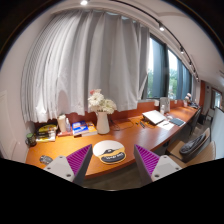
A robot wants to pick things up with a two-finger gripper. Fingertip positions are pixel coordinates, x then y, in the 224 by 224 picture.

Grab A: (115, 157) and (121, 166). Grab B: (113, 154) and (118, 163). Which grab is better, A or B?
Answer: B

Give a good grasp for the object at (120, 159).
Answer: [[111, 154], [116, 164]]

